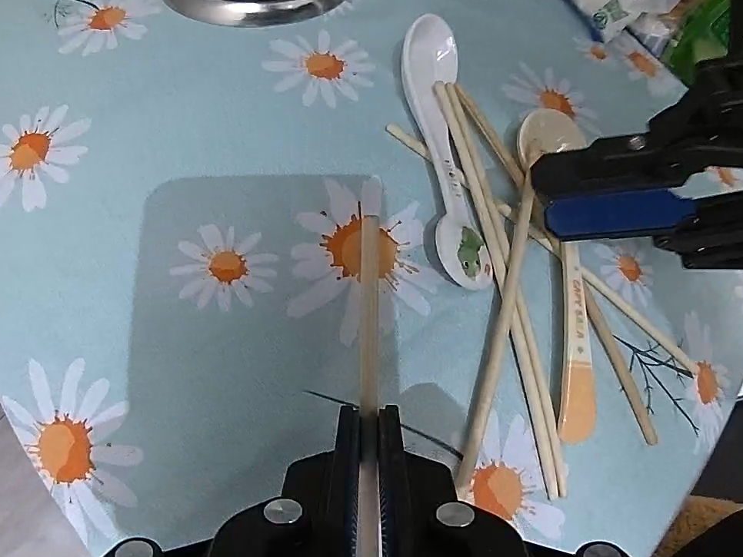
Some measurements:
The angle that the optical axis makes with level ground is 64°.
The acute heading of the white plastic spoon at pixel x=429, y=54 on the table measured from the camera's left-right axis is 87°.
